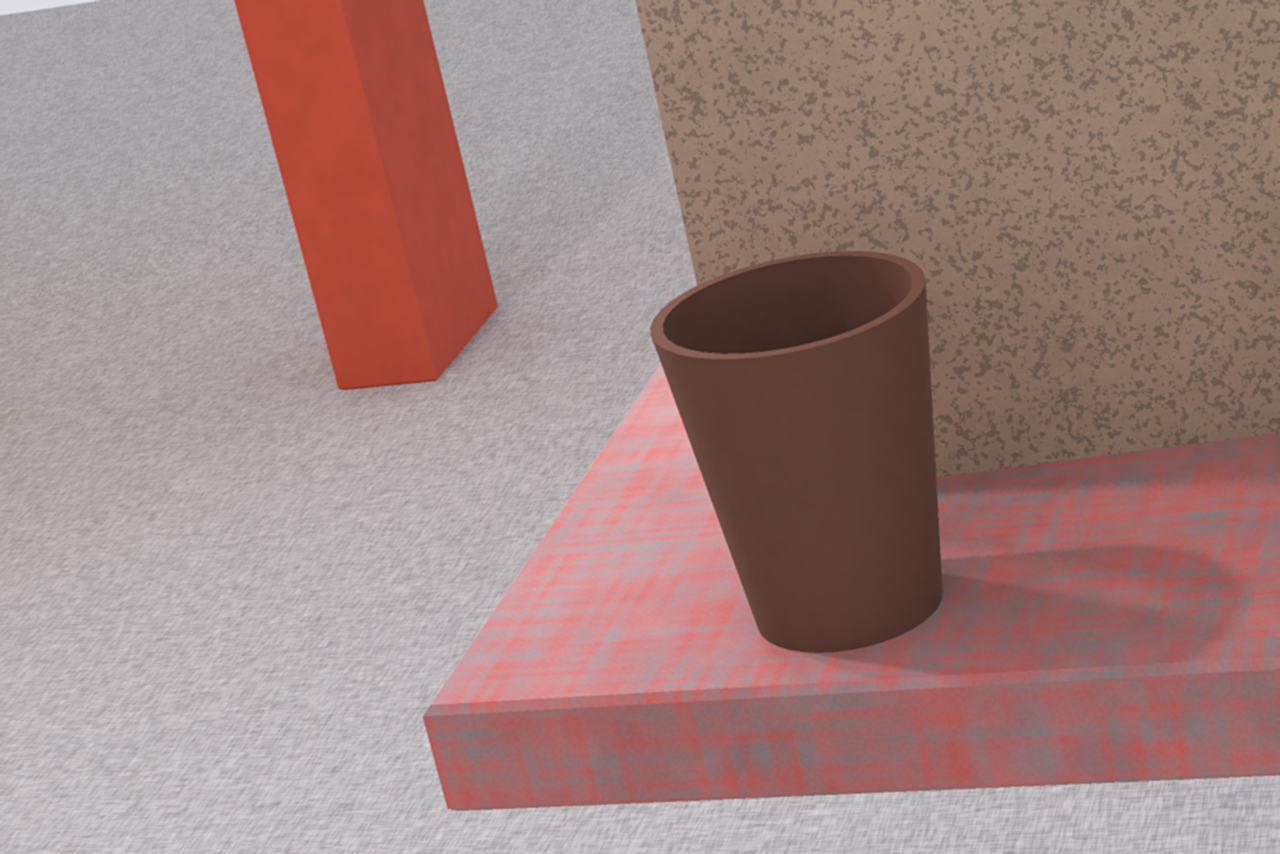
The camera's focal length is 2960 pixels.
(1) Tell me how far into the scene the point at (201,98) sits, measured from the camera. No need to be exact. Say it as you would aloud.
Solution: Five hundred two centimetres.
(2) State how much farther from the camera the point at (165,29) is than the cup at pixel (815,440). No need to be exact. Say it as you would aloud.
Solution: Four hundred ninety-two centimetres.
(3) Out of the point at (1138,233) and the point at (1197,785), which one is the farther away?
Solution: The point at (1197,785).
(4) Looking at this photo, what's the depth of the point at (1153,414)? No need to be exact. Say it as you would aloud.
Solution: Seventy-six centimetres.
